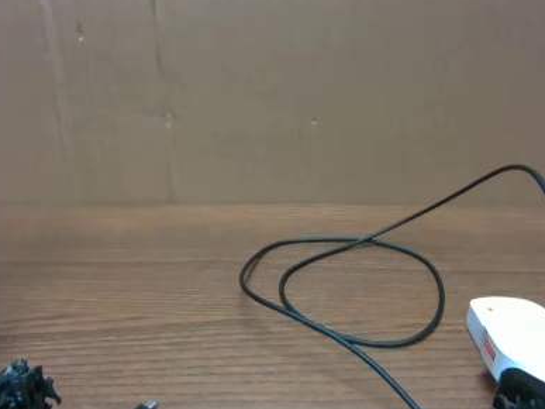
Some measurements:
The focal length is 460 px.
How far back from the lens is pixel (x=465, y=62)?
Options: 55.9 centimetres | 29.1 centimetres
55.9 centimetres
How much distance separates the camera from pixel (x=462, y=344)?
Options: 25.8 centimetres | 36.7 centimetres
36.7 centimetres
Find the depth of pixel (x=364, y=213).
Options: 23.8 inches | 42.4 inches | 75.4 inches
23.8 inches
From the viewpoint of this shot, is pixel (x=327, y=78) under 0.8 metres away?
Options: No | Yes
Yes
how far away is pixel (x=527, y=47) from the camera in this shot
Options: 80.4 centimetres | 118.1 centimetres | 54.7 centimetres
54.7 centimetres
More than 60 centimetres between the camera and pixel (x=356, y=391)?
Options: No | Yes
No
